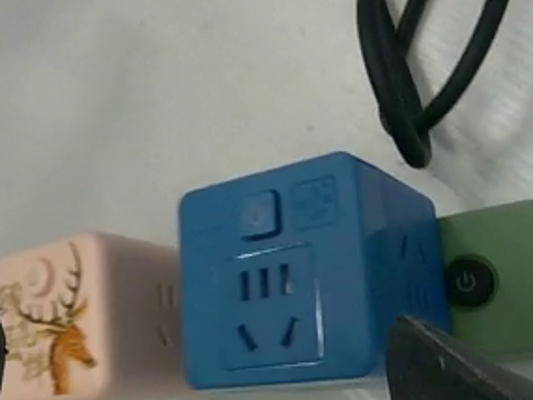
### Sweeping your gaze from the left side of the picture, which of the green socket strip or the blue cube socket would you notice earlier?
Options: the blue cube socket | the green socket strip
the blue cube socket

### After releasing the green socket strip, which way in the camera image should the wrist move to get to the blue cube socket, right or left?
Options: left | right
left

